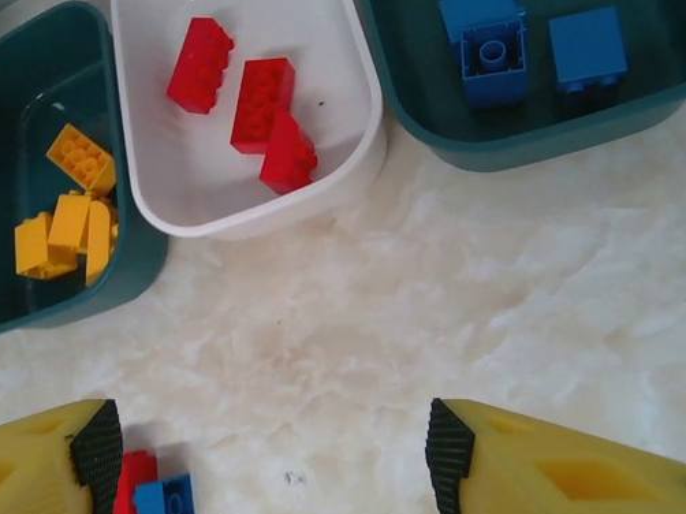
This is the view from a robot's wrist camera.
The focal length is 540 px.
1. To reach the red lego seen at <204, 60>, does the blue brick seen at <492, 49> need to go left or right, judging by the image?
left
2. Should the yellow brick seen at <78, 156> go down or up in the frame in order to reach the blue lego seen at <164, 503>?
down
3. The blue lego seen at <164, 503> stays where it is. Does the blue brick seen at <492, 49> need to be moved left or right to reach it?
left
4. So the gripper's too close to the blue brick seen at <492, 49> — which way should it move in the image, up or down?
down
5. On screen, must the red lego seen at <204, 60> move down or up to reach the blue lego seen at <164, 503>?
down
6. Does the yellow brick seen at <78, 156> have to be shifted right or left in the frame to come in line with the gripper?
right
